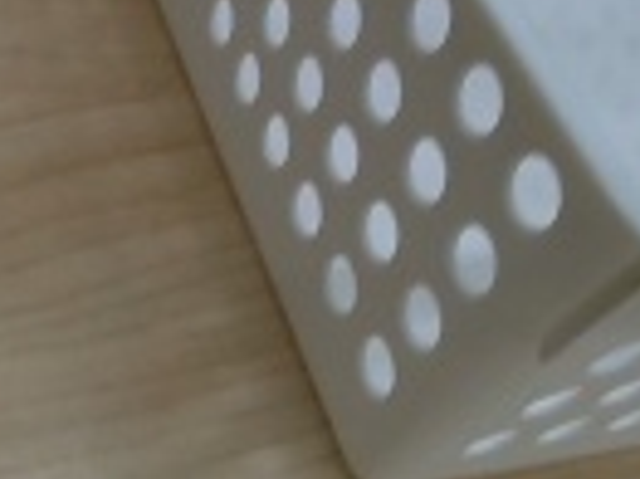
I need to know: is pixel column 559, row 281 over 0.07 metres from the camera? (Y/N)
Y
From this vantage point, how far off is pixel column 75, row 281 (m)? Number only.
0.18
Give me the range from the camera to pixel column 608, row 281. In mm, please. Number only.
127
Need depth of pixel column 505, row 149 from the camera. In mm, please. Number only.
136
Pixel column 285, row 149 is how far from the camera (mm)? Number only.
186
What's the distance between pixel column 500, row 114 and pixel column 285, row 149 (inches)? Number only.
2
